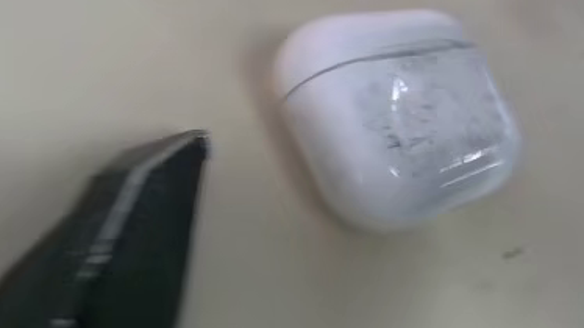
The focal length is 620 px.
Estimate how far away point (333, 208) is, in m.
0.113
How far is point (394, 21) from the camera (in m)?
0.124
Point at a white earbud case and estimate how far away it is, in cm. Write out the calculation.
Position in the image: (394, 117)
Endpoints: (351, 14), (438, 211)
Apparent span = √((438 − 351)² + (211 − 14)²) = 215 px
Actual span ≈ 4.1 cm
Depth = focal length × actual span / apparent span = 620 × 4.1 / 215 = 11.8 cm
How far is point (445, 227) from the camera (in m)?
0.127
